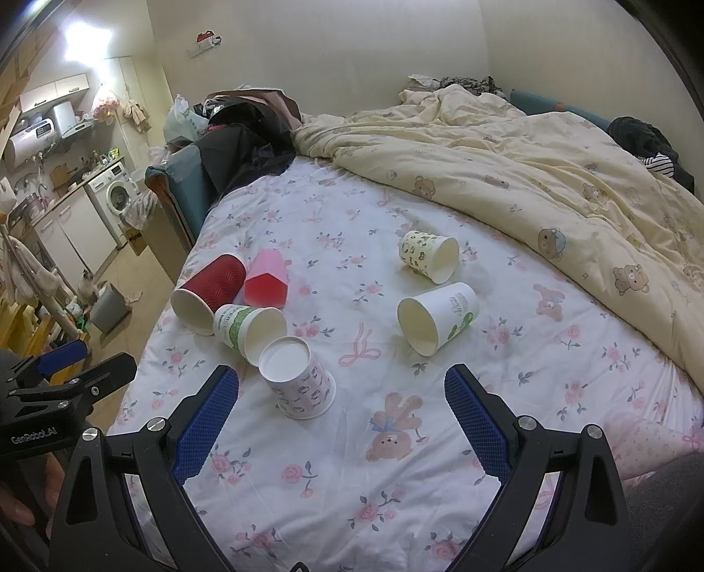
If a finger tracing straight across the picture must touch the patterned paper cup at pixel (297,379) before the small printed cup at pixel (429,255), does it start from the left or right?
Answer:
left
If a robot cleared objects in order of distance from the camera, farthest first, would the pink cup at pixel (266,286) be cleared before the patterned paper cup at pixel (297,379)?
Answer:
yes
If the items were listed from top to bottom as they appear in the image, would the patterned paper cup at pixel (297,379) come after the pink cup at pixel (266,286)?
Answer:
yes
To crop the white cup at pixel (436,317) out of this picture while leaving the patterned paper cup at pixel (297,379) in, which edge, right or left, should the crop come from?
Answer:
right
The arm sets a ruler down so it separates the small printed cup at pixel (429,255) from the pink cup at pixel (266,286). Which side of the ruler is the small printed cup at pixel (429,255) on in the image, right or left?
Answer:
right
